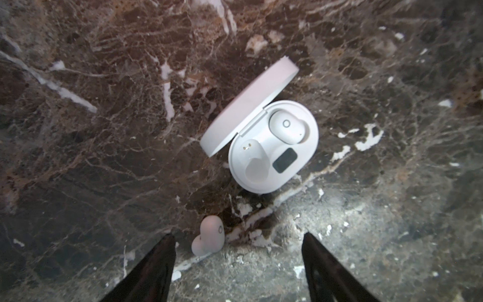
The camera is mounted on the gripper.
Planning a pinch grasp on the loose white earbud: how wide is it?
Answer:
about 1.7 centimeters
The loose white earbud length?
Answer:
about 2.6 centimeters
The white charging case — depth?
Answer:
about 10.2 centimeters
